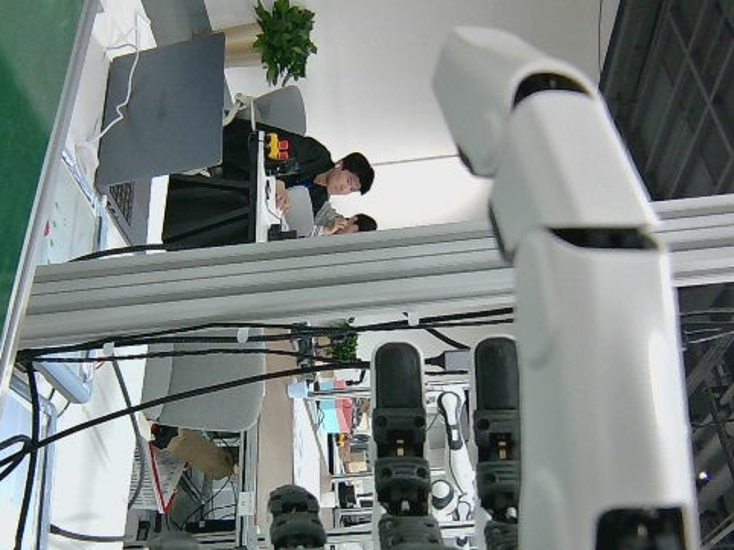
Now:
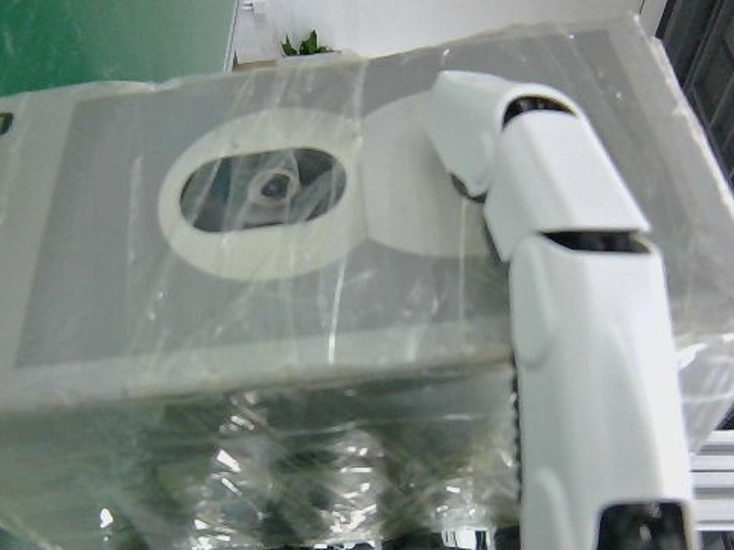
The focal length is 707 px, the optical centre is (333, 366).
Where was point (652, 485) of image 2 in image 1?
moved
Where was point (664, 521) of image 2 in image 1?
on the gripper
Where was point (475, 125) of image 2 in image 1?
moved
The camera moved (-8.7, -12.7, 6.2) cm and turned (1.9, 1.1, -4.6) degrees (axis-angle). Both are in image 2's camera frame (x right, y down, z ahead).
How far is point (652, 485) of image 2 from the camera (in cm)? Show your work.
Match in image 1: it moved, so can't triangulate
Depth by eye ~ 8.8 cm
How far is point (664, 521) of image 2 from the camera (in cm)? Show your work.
Match in image 1: it moves with the camera, so can't triangulate
Depth by eye ~ 8.7 cm
